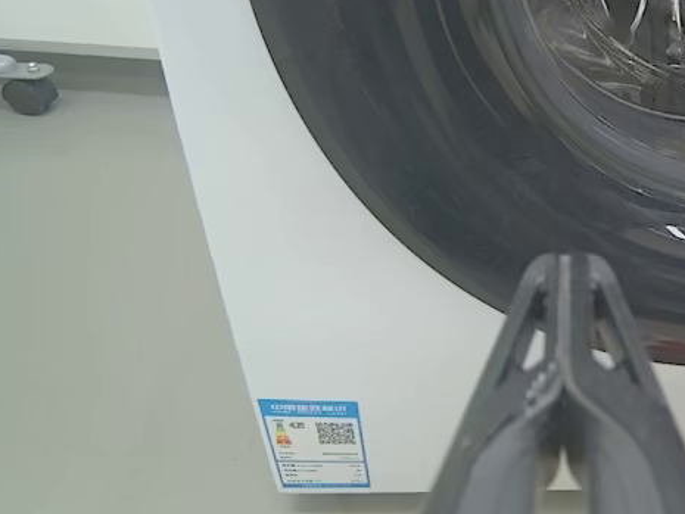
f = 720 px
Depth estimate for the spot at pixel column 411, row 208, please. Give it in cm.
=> 40.1 cm
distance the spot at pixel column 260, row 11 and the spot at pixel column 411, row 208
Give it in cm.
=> 12.8 cm
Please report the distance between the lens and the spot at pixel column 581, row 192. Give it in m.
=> 0.382 m
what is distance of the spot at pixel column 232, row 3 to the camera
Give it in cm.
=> 35.1 cm
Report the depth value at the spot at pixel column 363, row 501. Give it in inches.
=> 22.8 in
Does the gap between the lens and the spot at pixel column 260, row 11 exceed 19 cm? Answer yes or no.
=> yes
